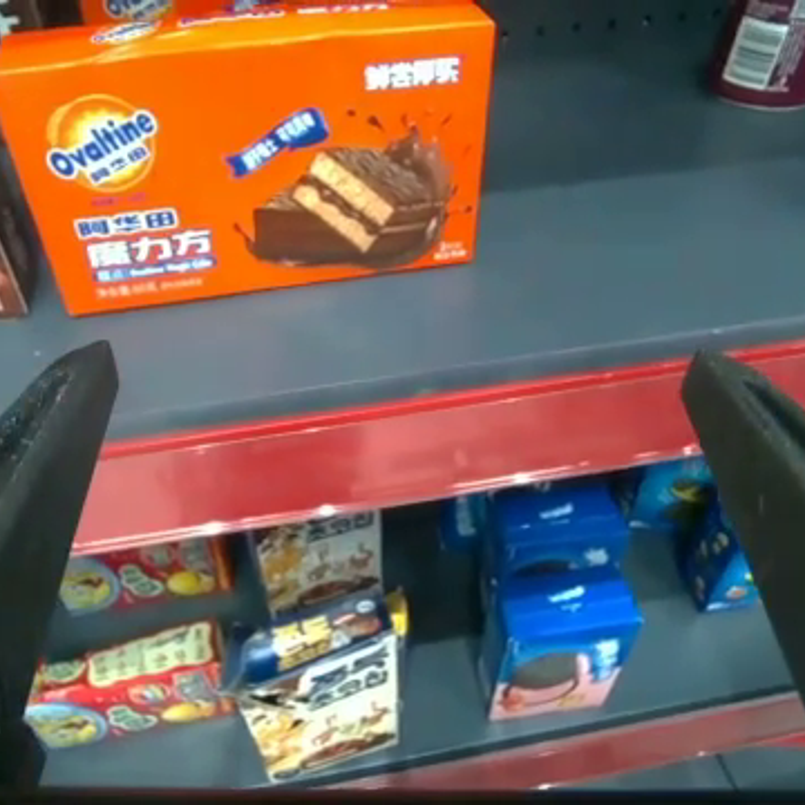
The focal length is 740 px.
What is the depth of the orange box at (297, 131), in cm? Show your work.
True size: about 17.3 cm
Opposite edges: (19, 170), (489, 105)
Size in the image = sqrt((489 - 19)^2 + (170 - 105)^2) = 474 px
Depth = focal length * true size / size in the image = 740 * 17.3 / 474 = 27.0 cm
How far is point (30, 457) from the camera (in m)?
0.10
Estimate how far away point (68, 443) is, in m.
0.11
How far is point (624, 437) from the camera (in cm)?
29.6
